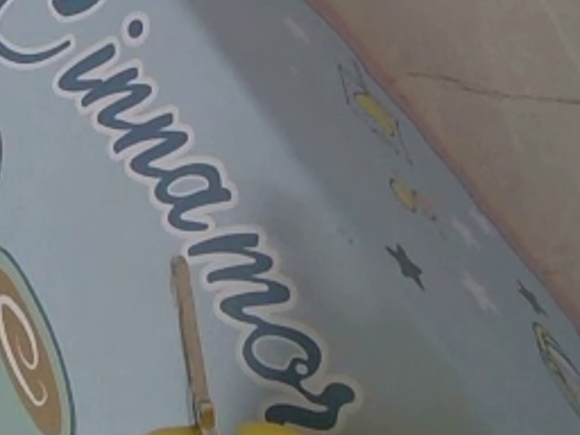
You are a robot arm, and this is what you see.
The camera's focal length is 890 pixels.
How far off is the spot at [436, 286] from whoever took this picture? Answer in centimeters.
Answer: About 11 centimeters.
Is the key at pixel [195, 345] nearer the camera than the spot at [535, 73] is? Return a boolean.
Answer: True
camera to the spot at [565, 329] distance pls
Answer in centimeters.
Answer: About 15 centimeters.
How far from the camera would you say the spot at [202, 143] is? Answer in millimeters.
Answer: About 101 millimeters.
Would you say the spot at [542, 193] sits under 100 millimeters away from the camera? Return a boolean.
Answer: False
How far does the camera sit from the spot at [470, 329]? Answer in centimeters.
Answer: About 10 centimeters.
